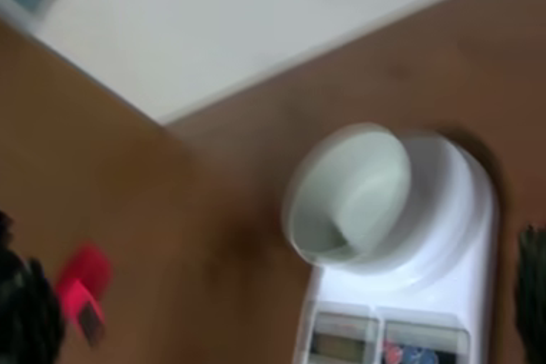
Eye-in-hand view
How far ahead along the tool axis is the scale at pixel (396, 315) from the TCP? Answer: Still 7.1 inches.
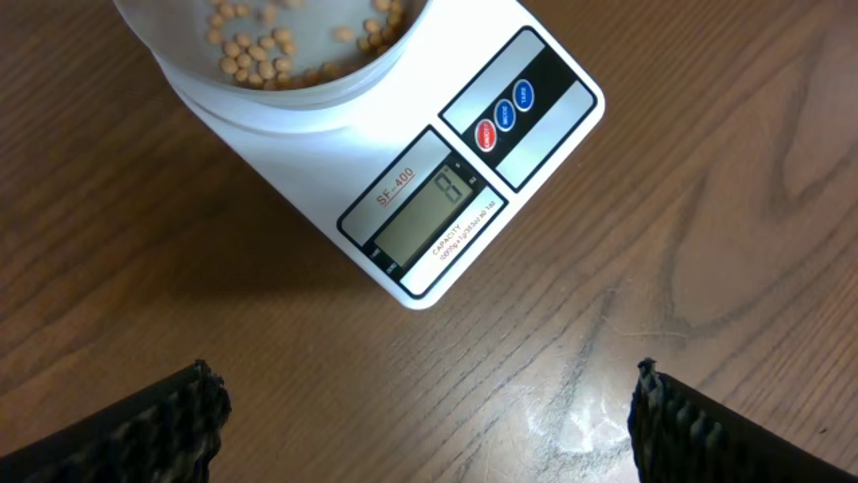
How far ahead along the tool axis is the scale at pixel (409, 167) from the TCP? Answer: Still 5.3 inches.
